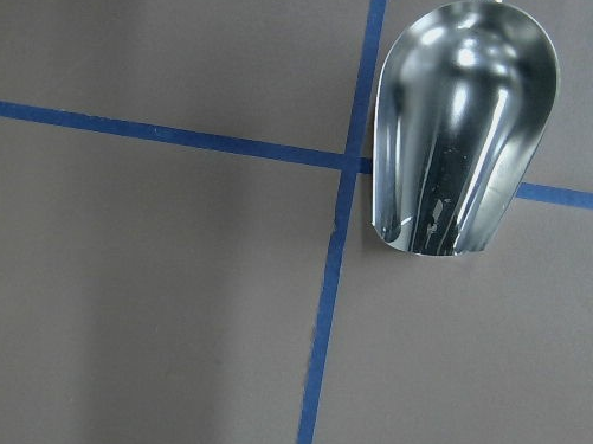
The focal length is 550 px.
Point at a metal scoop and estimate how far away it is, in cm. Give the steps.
Pixel: (464, 127)
Edge pixels: (385, 61), (546, 121)
Apparent span = sqrt((546 - 385)^2 + (121 - 61)^2) = 172 px
Real span ≈ 9.8 cm
Distance = focal length * real span / apparent span = 550 * 9.8 / 172 = 31.3 cm
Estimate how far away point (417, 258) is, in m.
0.345
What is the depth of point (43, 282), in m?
0.356
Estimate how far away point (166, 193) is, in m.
0.353
